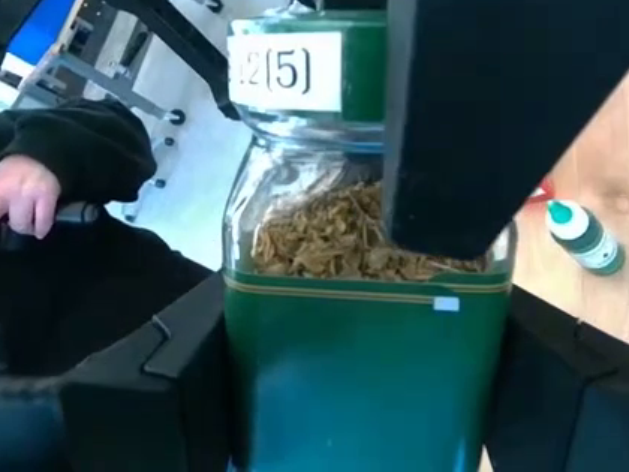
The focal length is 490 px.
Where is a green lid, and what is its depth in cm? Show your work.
Pixel: (306, 57)
Endpoints: (307, 14), (307, 116)
Size in the image = 116 − 14 = 102 px
True size ≈ 1.3 cm
Depth = focal length × true size ÷ size in the image = 490 × 1.3 ÷ 102 = 6.2 cm
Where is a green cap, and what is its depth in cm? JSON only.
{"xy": [559, 212], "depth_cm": 36.7}
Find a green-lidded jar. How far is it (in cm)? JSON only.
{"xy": [366, 321], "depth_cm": 7.0}
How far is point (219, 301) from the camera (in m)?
0.083
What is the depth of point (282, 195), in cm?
7.1
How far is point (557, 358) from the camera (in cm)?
6.5
